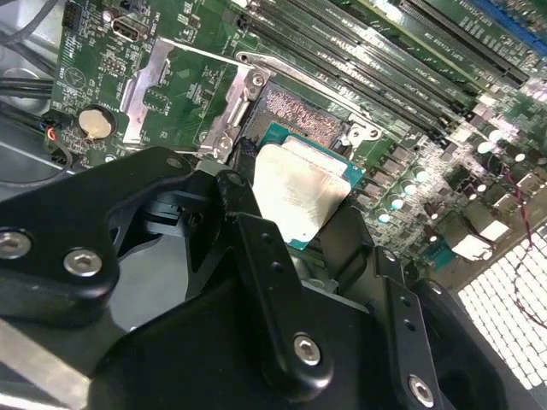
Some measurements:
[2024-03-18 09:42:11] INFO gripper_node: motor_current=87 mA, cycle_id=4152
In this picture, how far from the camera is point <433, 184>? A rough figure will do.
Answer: around 24 cm
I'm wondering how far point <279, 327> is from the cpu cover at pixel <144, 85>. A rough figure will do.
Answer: around 14 cm
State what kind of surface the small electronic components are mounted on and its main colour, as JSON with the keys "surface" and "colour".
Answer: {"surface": "circuit board", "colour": "green"}
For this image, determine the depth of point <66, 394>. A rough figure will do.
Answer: around 5 cm
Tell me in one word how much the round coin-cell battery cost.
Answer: Unknown
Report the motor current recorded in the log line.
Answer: The recorded motor current is 87 mA.
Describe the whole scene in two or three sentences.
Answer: A black robotic gripper with metal screws reaches over a green circuit board, with a processor with a pale metal top between its fingers. Beside it is an open socket with a metal frame and lever, and long memory slots run across the upper part of the board. A round coin-cell battery, wires and many small components are also visible.
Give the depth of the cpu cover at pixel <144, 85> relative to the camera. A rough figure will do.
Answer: around 16 cm
